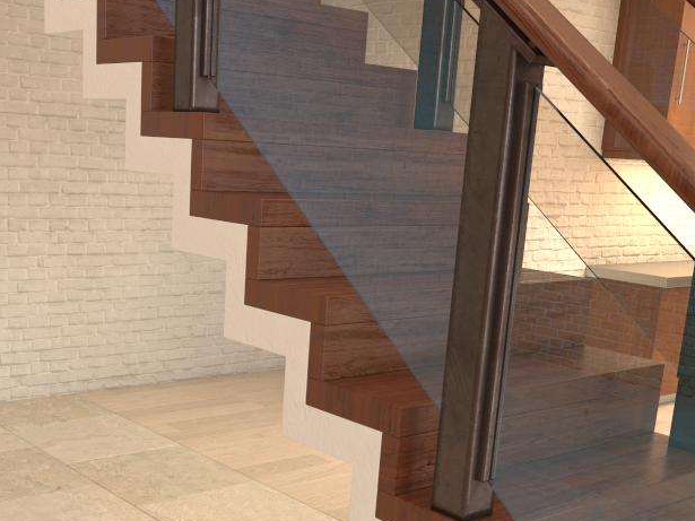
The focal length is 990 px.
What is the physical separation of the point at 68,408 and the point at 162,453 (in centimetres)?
103

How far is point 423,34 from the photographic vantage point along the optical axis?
2002mm

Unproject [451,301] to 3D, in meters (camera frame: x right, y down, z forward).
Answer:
(0.20, 0.08, 1.90)

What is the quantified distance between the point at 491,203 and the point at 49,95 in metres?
4.60

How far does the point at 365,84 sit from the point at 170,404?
4.32m

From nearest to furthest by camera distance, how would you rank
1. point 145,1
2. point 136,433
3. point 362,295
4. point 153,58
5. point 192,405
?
point 362,295
point 153,58
point 145,1
point 136,433
point 192,405

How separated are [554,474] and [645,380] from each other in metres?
0.26

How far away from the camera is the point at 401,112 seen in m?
2.05

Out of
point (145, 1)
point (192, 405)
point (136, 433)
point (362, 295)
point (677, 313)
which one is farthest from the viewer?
point (192, 405)

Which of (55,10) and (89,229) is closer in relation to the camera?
(55,10)

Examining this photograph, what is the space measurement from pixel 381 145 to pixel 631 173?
0.90m

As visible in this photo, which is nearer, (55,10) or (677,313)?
(677,313)

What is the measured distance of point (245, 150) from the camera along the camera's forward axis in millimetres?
2577

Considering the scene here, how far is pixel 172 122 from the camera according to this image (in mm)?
2584

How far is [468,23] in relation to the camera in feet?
6.30

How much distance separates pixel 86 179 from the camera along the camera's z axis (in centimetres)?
610

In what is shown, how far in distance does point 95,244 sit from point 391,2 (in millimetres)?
4462

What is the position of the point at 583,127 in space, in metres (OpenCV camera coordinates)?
(0.64, -0.35, 2.79)

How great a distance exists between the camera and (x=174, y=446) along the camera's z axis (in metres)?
5.21

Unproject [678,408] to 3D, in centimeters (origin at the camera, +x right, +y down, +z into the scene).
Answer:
(53, 24, 160)

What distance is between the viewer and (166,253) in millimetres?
6547

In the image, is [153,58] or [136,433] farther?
[136,433]

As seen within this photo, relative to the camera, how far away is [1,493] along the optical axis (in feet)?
14.2
